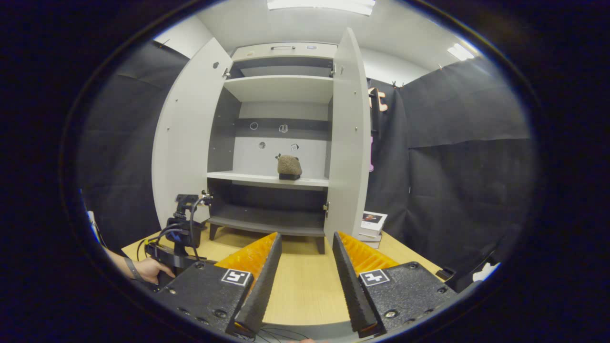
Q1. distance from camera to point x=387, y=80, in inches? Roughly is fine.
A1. 40 inches.

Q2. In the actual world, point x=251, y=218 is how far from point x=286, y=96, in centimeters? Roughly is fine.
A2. 66 centimeters.

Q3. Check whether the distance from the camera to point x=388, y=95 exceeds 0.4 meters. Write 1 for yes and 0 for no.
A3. 1

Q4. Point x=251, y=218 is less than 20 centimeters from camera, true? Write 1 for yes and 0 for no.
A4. 0

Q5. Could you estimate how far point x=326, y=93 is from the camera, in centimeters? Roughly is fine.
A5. 60 centimeters.

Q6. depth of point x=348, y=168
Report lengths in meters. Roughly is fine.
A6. 0.32 meters.

